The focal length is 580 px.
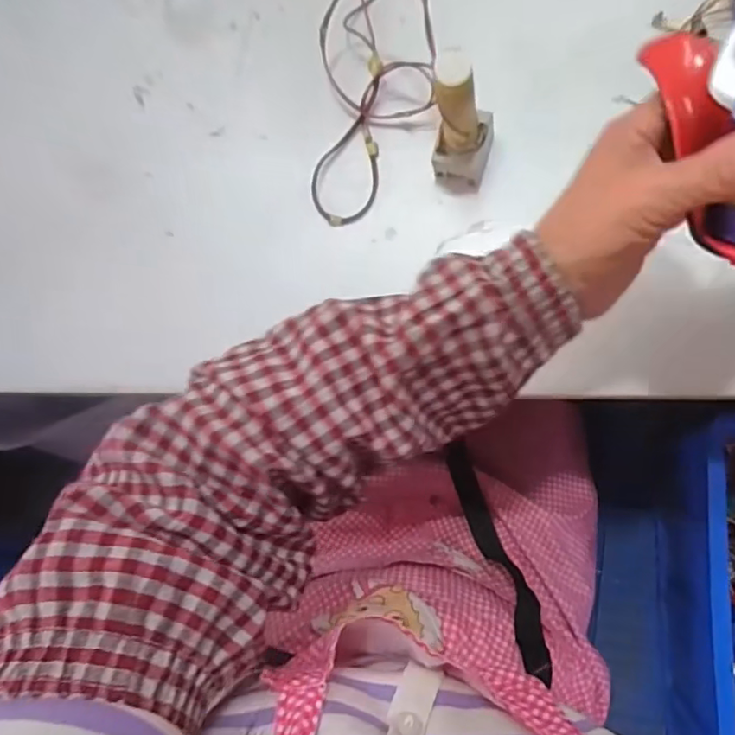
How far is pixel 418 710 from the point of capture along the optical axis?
0.846ft

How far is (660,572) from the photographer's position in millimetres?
649

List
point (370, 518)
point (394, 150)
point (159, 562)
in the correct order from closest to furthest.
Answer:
point (159, 562)
point (394, 150)
point (370, 518)

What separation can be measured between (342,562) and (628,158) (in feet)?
1.296

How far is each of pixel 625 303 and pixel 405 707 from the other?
0.301 metres

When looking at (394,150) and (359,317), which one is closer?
(359,317)

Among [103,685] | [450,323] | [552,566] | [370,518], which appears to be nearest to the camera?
[103,685]

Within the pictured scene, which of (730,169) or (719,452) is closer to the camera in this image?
(730,169)

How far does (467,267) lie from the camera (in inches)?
10.49

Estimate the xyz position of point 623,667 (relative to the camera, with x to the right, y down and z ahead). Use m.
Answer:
(0.331, 0.389, 0.656)

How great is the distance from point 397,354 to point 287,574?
0.125m

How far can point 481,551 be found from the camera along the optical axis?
51.5 centimetres

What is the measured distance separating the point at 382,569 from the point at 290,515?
0.219 meters

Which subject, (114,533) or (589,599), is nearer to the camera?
(114,533)

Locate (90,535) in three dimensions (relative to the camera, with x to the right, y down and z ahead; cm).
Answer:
(-10.4, 6.7, 23.1)

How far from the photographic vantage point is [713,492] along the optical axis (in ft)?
1.571

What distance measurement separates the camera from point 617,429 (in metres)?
0.679

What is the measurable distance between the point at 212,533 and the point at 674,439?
0.584m

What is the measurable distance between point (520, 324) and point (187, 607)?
189mm

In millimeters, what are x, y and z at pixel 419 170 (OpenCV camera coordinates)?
(42, -137, 440)

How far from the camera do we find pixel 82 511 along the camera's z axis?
245 mm

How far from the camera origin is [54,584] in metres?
0.222

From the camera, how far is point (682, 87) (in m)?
0.253
